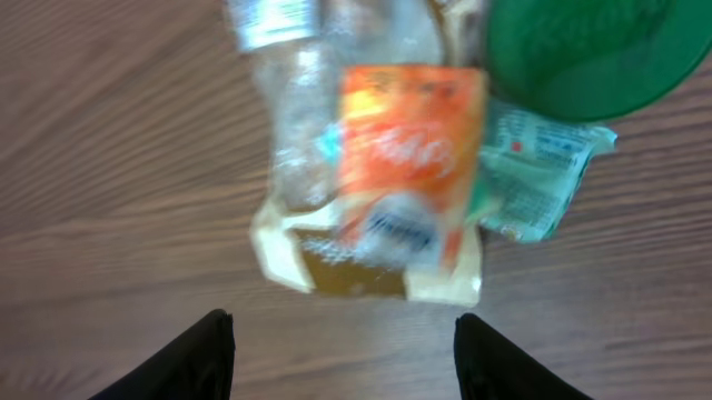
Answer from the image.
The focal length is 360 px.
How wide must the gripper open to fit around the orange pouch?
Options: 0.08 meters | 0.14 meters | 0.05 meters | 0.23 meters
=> 0.05 meters
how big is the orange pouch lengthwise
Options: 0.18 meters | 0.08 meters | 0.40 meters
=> 0.08 meters
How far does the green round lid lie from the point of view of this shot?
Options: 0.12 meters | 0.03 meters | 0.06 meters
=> 0.12 meters
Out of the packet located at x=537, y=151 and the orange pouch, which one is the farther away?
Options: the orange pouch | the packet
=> the packet
